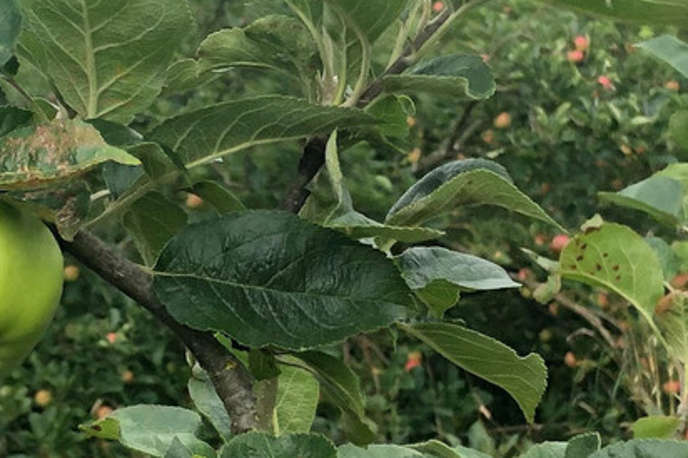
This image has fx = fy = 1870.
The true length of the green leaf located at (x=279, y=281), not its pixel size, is 88 mm.
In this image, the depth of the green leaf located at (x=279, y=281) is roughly 645 mm.
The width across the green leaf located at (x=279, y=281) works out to 46 mm.
